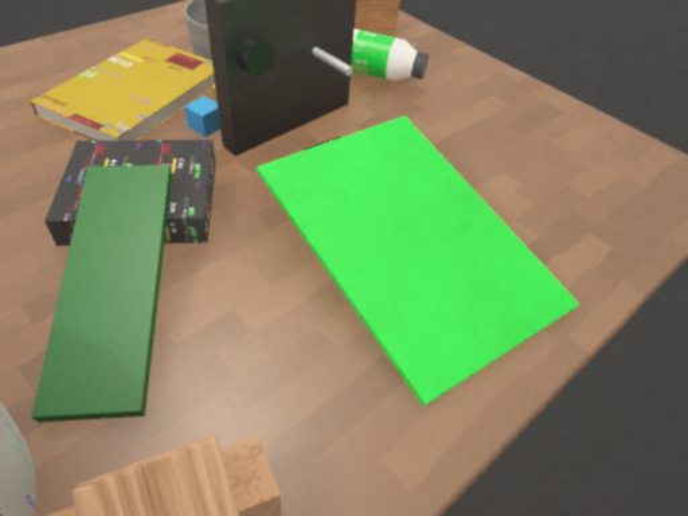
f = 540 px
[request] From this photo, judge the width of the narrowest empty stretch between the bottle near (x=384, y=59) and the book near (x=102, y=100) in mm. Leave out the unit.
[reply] 136
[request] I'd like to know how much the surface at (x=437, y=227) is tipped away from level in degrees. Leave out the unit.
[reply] 10
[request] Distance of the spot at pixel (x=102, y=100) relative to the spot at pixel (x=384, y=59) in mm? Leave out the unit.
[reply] 319
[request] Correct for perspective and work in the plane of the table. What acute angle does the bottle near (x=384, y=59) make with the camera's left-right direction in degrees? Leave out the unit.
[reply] 20
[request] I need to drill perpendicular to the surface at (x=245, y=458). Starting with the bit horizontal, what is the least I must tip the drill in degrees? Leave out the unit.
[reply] 90
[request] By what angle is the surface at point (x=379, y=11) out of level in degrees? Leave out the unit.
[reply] 90
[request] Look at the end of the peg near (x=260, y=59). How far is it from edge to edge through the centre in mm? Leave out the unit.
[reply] 31
